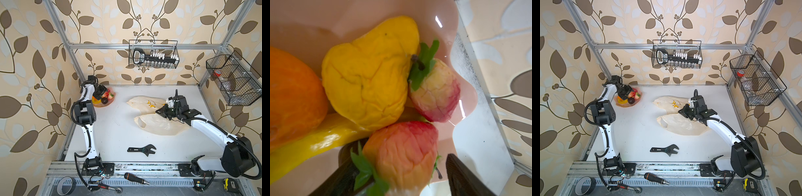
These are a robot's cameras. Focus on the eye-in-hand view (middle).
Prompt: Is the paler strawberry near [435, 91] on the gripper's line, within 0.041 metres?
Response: Nope.

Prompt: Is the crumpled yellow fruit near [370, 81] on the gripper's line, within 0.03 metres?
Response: Nope.

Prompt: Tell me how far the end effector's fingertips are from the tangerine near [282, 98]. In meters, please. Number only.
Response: 0.090

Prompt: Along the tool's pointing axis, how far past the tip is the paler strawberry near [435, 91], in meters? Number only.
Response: 0.015

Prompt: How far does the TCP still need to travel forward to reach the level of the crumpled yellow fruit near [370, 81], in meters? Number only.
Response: 0.006

